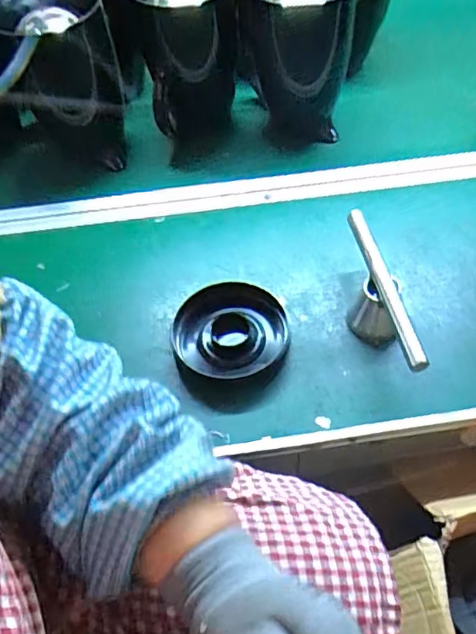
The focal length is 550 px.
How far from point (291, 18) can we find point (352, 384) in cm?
49.0

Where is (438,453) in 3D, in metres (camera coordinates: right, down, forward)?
(0.245, 0.167, 0.652)

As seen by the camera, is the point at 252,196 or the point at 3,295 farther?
the point at 252,196

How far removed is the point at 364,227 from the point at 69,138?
452mm

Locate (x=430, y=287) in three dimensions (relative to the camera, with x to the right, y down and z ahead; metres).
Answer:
(0.221, -0.033, 0.623)

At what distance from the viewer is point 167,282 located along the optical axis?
648 mm

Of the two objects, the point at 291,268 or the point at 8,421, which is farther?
the point at 291,268

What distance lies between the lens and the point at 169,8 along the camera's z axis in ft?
2.293

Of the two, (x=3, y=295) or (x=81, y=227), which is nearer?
(x=3, y=295)

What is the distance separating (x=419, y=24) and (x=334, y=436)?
72.5 cm

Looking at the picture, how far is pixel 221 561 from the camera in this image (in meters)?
0.280

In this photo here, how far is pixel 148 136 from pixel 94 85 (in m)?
0.099

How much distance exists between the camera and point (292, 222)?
0.670 meters

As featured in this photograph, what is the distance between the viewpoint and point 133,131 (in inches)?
31.00

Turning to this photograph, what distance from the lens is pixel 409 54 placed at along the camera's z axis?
0.881 metres

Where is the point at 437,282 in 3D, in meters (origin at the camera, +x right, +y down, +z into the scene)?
(0.231, -0.039, 0.628)

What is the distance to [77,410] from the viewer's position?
30.9 cm

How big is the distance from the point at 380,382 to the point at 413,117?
0.483 meters

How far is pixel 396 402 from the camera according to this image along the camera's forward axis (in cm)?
53.3

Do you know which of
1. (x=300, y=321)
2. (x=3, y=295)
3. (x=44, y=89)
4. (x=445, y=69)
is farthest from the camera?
(x=445, y=69)

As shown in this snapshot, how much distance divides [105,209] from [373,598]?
21.63 inches

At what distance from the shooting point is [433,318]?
0.602 meters

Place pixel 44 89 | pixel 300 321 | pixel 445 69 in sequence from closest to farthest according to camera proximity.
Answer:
1. pixel 300 321
2. pixel 44 89
3. pixel 445 69
